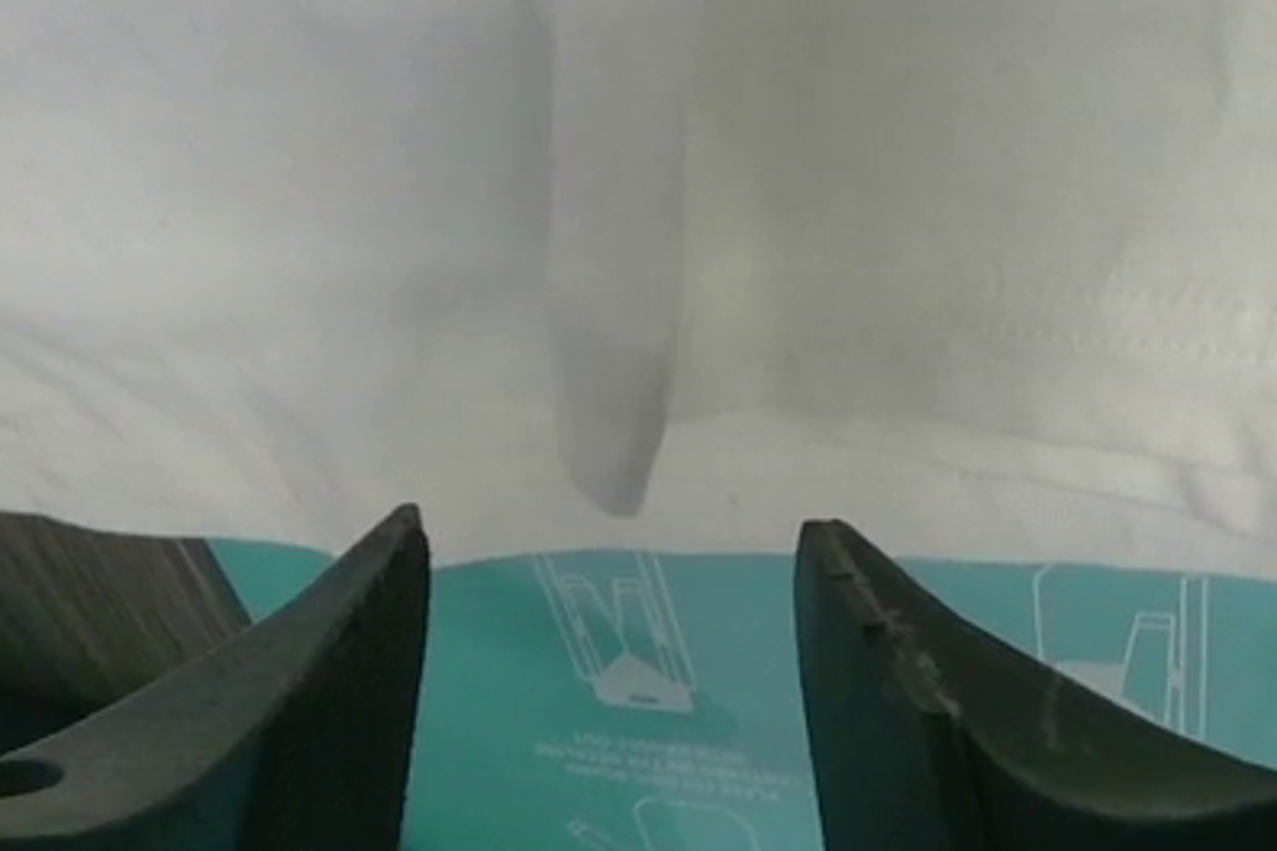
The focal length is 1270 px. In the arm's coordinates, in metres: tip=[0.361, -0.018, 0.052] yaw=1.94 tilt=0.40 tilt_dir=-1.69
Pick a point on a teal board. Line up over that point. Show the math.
Teal board: pixel (682, 733)
Spot straight below the gripper: (713, 365)
Offset right in the image ≈ -0.004 m
Offset up in the image ≈ -0.091 m
Image right, in the arm's axes = (cos(yaw), sin(yaw)) = (cos(1.94), sin(1.94)) = (-0.361, 0.933)
Image up, in the arm's axes = (-sin(yaw), cos(yaw)) = (-0.933, -0.361)
Move = offset right × image right + offset up × image up = -0.004 × (-0.361, 0.933) + (-0.091) × (-0.933, -0.361) = (0.086, 0.029) m
New position = tip + move = (0.361, -0.018) + (0.086, 0.029) = (0.447, 0.011) m
Length of the move = √(0.086² + 0.029²) = 0.091 m
Lined up to begin with (within 0.02 m)? 0.091 ≥ 0.02, so no
